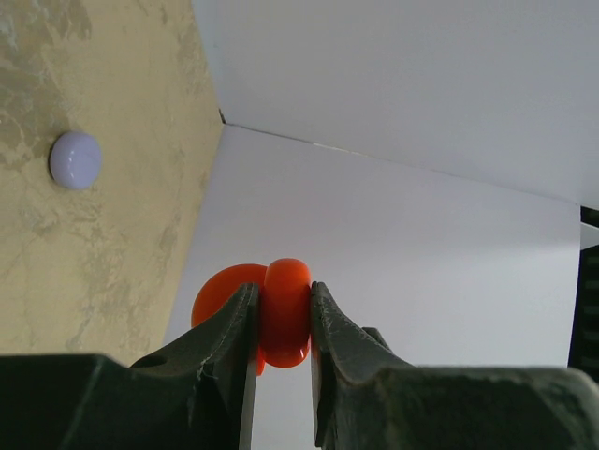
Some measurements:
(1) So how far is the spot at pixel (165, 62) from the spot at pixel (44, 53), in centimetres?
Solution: roughly 21.9cm
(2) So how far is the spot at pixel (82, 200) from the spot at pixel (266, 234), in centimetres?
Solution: roughly 49.4cm
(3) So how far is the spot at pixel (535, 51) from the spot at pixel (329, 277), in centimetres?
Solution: roughly 54.7cm
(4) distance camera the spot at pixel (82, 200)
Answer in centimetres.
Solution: Close to 34.8cm.
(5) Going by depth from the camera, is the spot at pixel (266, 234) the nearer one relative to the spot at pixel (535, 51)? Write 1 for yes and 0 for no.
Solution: 0
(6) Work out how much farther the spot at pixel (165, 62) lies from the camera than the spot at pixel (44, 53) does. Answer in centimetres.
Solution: About 20.1cm further away.
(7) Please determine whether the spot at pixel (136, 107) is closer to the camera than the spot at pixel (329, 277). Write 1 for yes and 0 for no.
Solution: 1
